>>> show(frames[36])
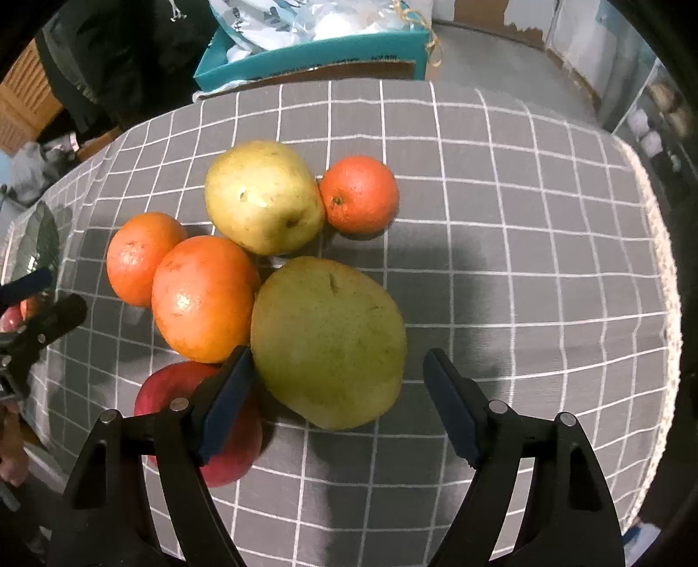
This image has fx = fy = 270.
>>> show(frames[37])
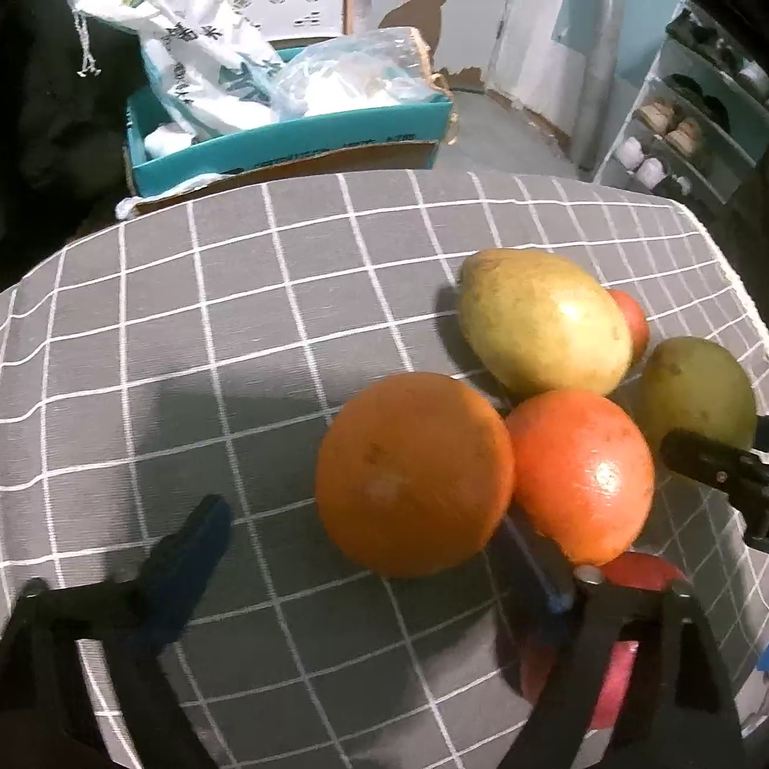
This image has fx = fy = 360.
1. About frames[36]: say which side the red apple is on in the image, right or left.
Left.
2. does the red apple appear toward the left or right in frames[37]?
Right.
